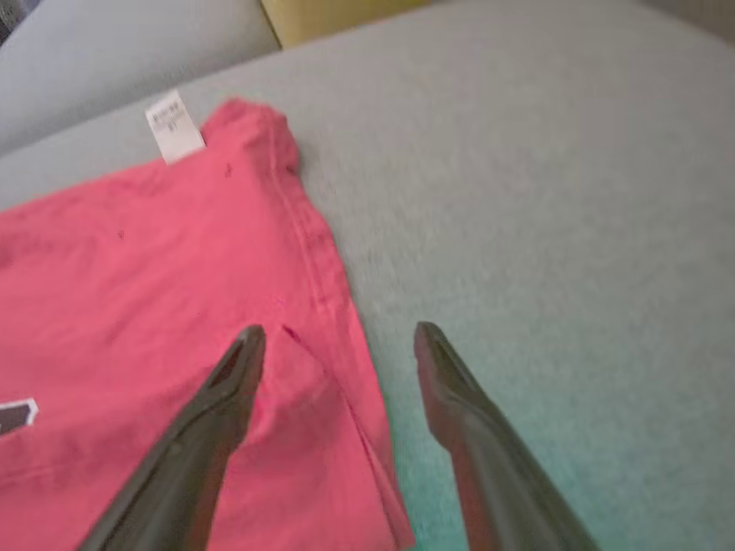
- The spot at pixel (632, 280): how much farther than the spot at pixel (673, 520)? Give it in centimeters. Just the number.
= 4.5
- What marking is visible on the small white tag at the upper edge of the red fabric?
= Dark printed text
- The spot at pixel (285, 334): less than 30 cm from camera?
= yes
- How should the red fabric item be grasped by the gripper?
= Pinch a raised fold of the fabric gently between the two fingers and lift it slowly.
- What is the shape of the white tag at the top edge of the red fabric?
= Rectangular
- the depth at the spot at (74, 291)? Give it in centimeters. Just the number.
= 18.3
